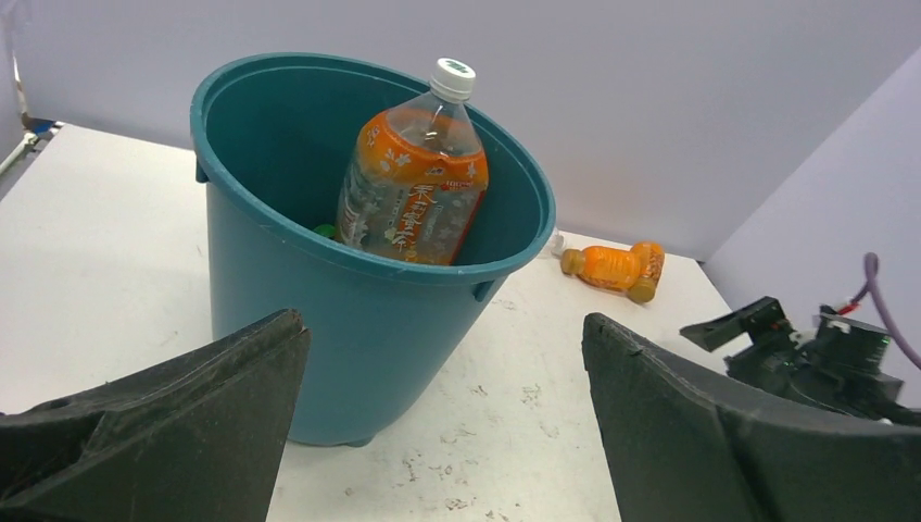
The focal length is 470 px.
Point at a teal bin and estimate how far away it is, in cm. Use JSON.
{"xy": [282, 106], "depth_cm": 37.0}
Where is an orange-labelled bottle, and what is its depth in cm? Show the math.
Position in the image: (615, 269)
Opposite edges: (570, 249), (659, 277)
Span in the image = sqrt((659 - 570)^2 + (277 - 249)^2) = 93 px
Real span ≈ 16.1 cm
Depth = focal length * real span / span in the image = 470 * 16.1 / 93 = 81.4 cm
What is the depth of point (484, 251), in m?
0.41
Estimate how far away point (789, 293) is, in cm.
85.2
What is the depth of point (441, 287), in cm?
26.3
